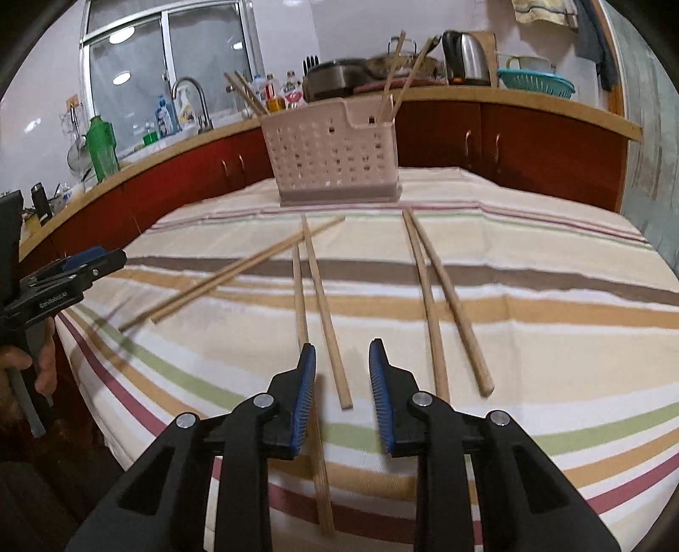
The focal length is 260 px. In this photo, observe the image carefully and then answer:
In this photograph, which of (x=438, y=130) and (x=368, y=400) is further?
(x=438, y=130)

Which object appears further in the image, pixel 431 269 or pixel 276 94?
pixel 276 94

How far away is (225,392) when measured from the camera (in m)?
0.14

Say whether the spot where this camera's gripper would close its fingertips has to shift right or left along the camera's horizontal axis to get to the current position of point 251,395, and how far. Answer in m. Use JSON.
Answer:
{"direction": "left", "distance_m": 0.053}

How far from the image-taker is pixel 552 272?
168 millimetres

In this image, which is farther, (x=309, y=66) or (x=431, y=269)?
(x=309, y=66)

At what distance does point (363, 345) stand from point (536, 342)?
111mm

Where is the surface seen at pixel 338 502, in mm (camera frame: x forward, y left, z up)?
(85, 2, -94)

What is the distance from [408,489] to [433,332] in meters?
0.09

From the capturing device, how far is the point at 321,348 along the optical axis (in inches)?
6.19

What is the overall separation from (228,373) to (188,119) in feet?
5.01

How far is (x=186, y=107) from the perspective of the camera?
99.2 centimetres

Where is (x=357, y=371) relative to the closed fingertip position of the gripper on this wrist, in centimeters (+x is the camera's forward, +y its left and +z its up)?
(1.1, -0.8, -1.1)

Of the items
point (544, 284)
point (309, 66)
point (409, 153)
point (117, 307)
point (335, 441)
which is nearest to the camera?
point (335, 441)

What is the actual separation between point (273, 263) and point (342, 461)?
0.631 ft

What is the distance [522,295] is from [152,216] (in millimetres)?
966

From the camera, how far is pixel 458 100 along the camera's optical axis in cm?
48.2

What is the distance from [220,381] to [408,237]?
20.7 cm

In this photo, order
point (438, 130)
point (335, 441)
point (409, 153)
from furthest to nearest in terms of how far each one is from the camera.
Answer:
point (409, 153) > point (438, 130) > point (335, 441)

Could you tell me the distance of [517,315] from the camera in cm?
14.5

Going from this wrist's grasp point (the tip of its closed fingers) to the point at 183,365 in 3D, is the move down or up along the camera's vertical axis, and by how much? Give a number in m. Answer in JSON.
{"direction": "down", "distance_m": 0.022}

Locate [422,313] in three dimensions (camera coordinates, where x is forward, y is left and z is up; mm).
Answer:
(167, -53, -18)

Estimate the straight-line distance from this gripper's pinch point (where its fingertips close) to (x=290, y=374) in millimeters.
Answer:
40

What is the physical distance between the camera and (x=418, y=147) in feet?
2.17

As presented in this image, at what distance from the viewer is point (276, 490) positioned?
0.09 m

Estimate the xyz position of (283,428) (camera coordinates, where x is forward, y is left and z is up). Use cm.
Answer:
(7.0, 1.8, -4.4)

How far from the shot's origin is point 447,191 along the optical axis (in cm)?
33.1
